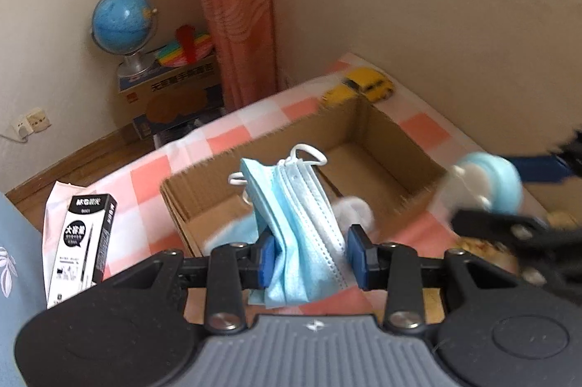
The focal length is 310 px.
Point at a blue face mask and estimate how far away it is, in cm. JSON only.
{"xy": [287, 196], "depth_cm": 13.5}
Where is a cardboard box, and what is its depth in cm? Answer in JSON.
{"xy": [163, 97], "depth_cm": 87.3}
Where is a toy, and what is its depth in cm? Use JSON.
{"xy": [370, 82], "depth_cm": 40.1}
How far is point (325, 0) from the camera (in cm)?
54.0
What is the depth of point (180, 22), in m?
0.958
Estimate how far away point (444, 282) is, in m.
0.085
